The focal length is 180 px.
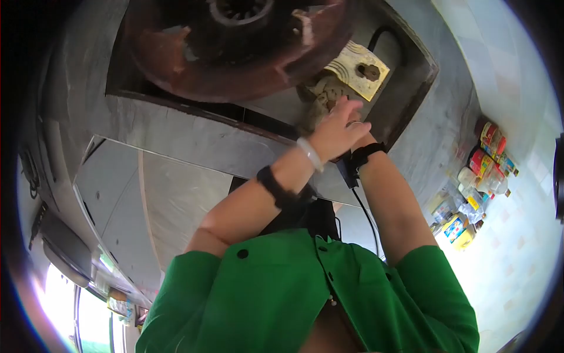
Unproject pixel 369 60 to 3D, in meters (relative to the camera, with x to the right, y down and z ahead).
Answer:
(0.160, -0.247, 0.294)

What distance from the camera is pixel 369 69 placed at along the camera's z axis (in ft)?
0.944

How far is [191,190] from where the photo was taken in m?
1.320

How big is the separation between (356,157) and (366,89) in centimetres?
15.7

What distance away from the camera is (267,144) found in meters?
0.341

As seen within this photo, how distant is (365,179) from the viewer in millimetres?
320

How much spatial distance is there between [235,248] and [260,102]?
1.292 feet

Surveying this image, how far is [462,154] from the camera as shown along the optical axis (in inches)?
20.98

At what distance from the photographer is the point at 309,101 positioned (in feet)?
1.381

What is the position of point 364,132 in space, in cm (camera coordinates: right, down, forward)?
(11.2, -7.2, 26.5)

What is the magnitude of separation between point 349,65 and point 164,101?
359 mm

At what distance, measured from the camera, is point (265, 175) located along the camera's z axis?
273 millimetres

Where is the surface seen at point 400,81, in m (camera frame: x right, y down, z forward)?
(0.311, -0.282, 0.404)

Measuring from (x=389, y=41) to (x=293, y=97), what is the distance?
1.228ft

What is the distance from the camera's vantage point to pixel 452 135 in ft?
1.423

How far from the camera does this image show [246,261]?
6.77 inches
